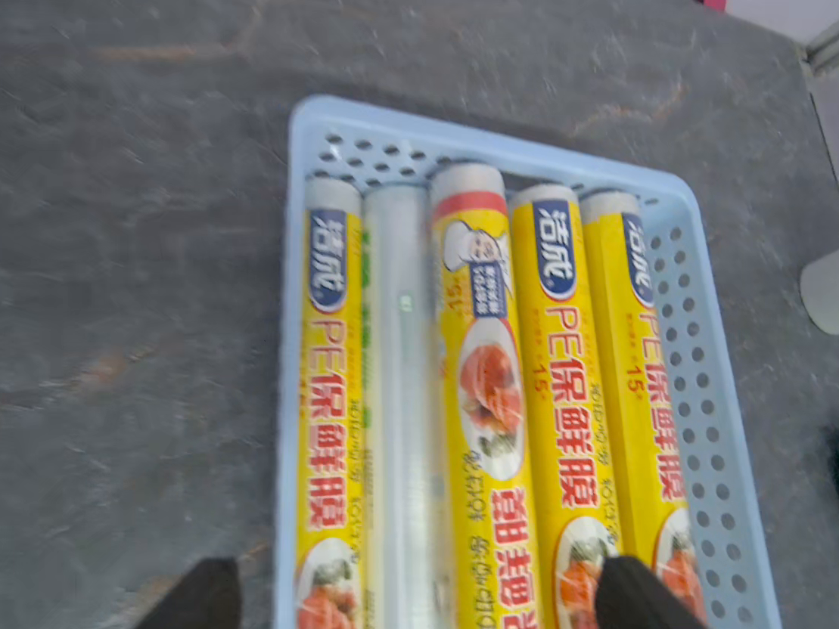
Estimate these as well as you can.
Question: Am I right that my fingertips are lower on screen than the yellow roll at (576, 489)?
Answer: Yes

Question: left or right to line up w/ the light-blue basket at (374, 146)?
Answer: Left

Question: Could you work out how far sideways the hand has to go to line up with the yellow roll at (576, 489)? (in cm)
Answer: 8.0cm right

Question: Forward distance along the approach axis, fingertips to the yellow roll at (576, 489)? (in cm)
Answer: 11.2cm

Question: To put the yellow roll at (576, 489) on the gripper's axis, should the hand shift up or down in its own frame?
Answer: Down

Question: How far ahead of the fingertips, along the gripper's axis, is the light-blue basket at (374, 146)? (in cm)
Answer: 20.0cm

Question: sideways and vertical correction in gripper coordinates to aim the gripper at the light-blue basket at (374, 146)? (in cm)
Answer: 1.6cm left / 3.5cm up

